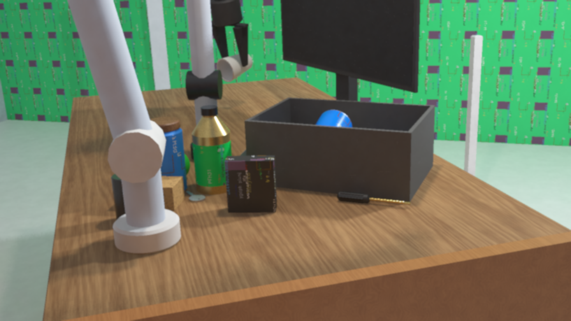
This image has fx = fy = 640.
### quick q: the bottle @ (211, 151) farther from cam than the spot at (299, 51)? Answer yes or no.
no

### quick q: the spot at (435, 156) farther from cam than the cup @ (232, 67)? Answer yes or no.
no

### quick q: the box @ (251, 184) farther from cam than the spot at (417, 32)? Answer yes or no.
no

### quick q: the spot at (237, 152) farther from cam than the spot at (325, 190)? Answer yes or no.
yes

